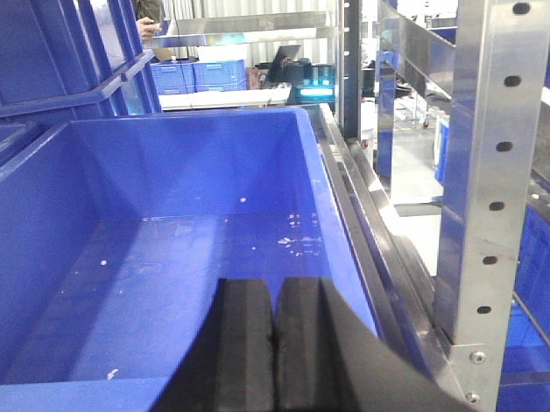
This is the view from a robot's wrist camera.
Q1. In three-dimensional space, how far apart are the surface at column 69, row 310 and the surface at column 494, row 323, in cm? Return JSON.
A1. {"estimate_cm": 45.5}

Q2. The surface at column 494, row 323 closer than the surface at column 337, row 29? Return JSON.
A2. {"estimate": true}

Q3. Kindly provide the distance between the surface at column 139, row 120 and the surface at column 88, row 305. In cm, please. Return JSON.
A3. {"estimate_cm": 26.4}

